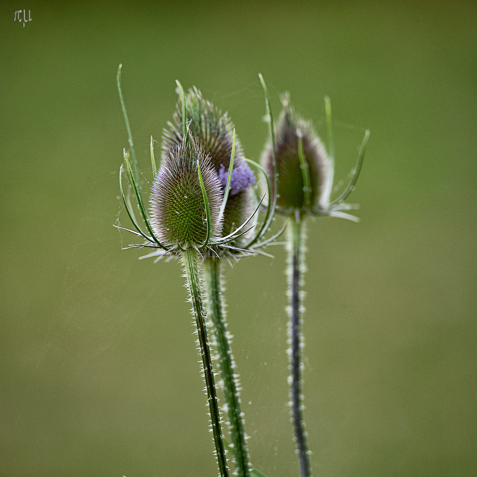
What's the depth to the long spiky bract at column 127, row 126? A rough figure will do.
Answer: about 271 millimetres
what depth is point column 174, row 221 at
A rough figure will do.
Answer: about 303 millimetres
From the viewpoint of this shot, is point column 211, row 316 under 100 millimetres away?
Answer: no
Estimate, in the real 3D scene, the distance from the long spiky bract at column 127, row 126 to point column 211, row 316. A rough figure will do.
Answer: about 101 millimetres
How distant is point column 214, row 124 from point column 174, row 221? A rough figure will do.
Answer: about 56 millimetres
Please tell me the depth of point column 214, row 124 as seen from the camera. A rough figure will do.
Answer: about 328 millimetres
